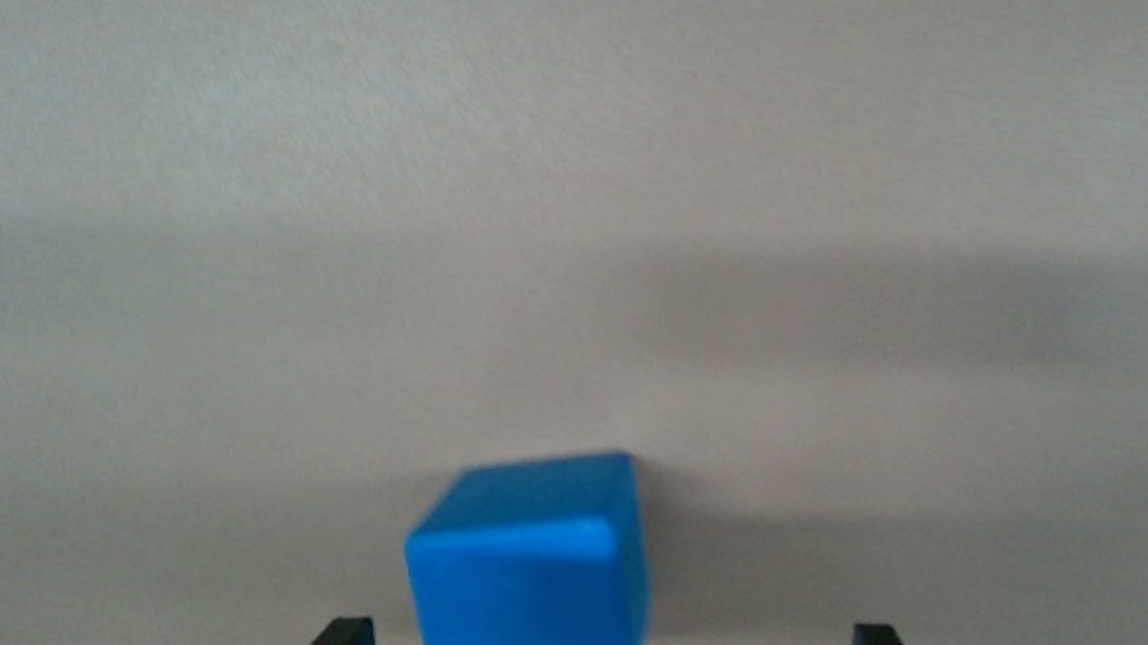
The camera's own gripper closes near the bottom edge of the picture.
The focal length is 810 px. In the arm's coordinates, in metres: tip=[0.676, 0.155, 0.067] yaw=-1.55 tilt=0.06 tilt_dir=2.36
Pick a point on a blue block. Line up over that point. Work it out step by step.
Blue block: at (528, 570)
Where the gripper would land: (632, 589)
Gap right in the picture ≈ -0.023 m
Gap up in the picture ≈ 0.006 m
Picture right, in the arm's axes = (cos(yaw), sin(yaw)) = (cos(-1.55), sin(-1.55)) = (0.021, -1.000)
Picture up, in the arm's axes = (-sin(yaw), cos(yaw)) = (1.000, 0.021)
Move = gap right × picture right + gap up × picture up = -0.023 × (0.021, -1.000) + 0.006 × (1.000, 0.021) = (0.006, 0.023) m
Target = tip + move = (0.676, 0.155) + (0.006, 0.023) = (0.682, 0.178) m
Distance to move = √(0.006² + 0.023²) = 0.024 m
Lined up already (within 0.02 m)? 0.024 ≥ 0.02, so no
